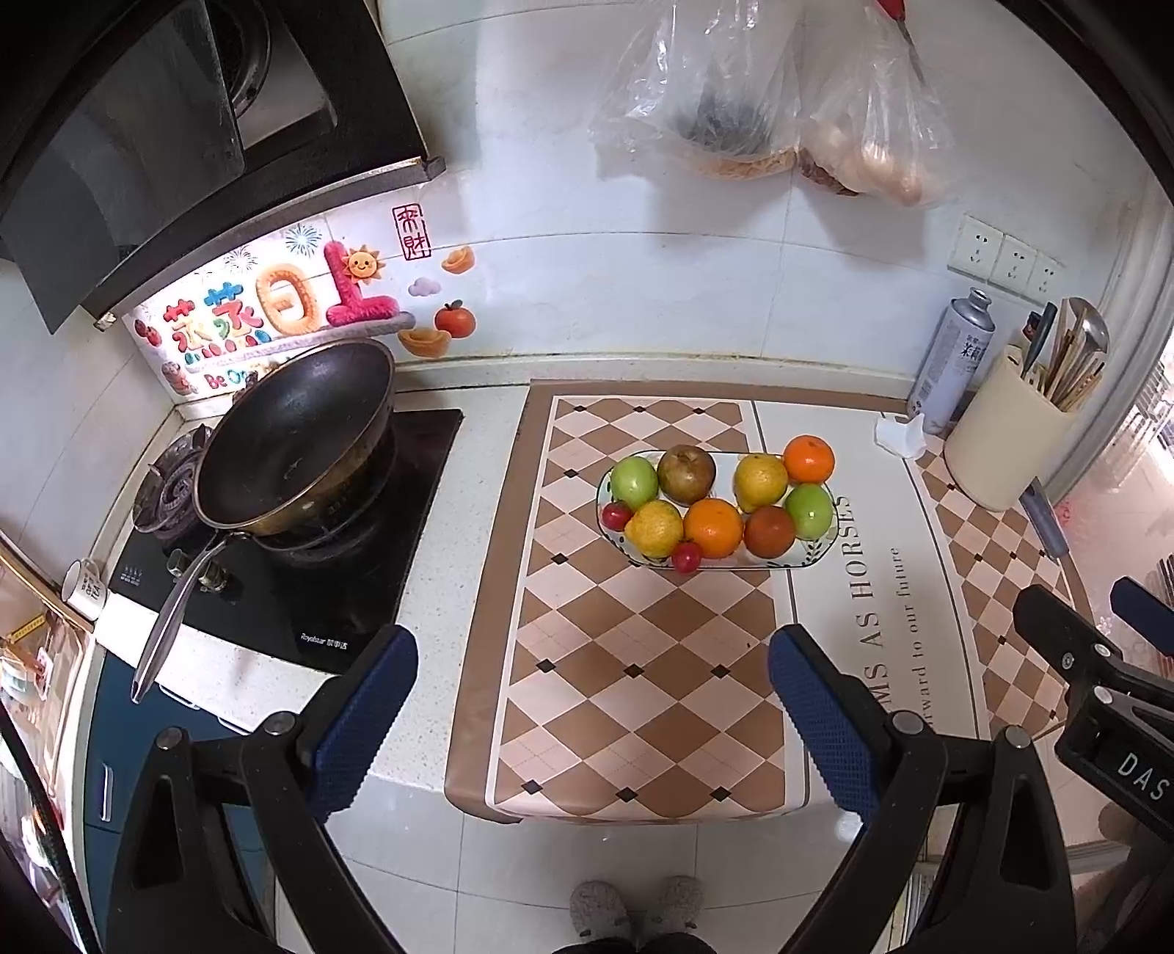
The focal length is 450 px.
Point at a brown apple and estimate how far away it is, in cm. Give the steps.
Pixel: (686, 473)
Opposite edges: (658, 462), (712, 485)
Span in the image = sqrt((712 - 658)^2 + (485 - 462)^2) = 59 px
True span: about 6.4 cm
Depth = focal length * true span / span in the image = 450 * 6.4 / 59 = 48.8 cm
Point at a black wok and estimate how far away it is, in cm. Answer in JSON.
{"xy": [293, 439], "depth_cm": 54.0}
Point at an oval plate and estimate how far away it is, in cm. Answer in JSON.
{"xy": [815, 550], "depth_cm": 44.7}
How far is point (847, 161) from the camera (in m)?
0.30
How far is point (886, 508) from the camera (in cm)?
49.7
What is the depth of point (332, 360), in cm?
53.8
